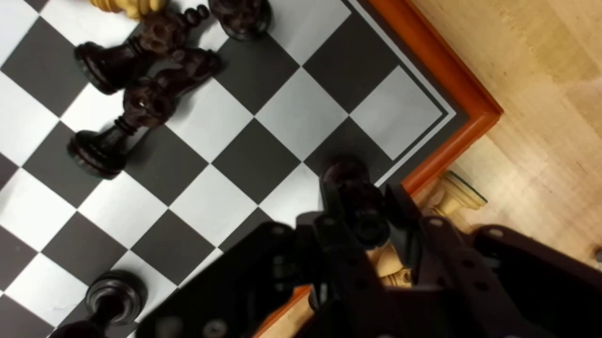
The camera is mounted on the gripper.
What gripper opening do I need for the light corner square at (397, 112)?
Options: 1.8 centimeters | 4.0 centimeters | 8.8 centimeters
4.0 centimeters
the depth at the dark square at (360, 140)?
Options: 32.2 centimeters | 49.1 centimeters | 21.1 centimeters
21.1 centimeters
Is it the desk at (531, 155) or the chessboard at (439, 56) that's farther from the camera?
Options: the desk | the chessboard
the desk
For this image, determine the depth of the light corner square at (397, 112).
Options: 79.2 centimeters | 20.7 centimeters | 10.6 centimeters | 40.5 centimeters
20.7 centimeters
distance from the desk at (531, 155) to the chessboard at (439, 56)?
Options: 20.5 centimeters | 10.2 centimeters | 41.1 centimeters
10.2 centimeters
